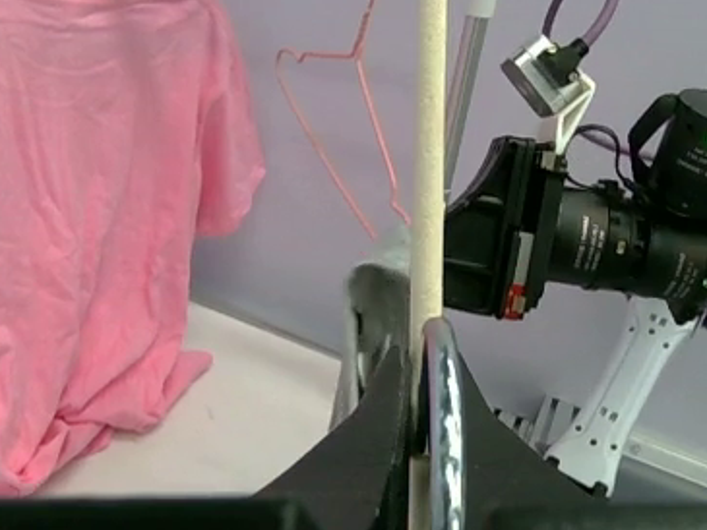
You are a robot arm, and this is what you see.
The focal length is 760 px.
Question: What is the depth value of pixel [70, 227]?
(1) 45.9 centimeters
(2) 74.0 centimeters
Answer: 2

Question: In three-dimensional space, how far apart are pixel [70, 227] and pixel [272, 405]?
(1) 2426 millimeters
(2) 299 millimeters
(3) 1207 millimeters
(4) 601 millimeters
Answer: 2

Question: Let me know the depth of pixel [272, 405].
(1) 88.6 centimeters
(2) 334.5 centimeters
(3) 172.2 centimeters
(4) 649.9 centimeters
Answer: 1

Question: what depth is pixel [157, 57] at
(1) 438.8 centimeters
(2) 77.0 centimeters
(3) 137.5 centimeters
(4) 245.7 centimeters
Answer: 2

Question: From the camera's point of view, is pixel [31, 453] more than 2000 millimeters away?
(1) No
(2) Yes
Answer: 1

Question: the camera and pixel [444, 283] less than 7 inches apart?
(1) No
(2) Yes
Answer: 1

